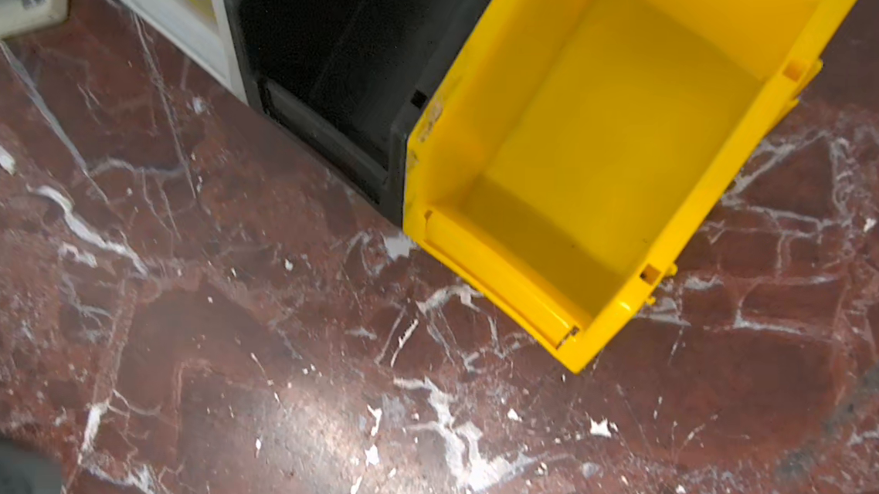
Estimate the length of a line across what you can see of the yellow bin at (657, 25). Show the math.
Physical span: about 12.2 cm
Edges: (474, 29), (728, 185)
Apparent span = sqrt((728 - 474)^2 + (185 - 29)^2) = 298 px
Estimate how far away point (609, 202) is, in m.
0.287
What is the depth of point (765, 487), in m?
0.274
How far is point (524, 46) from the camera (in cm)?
25.0
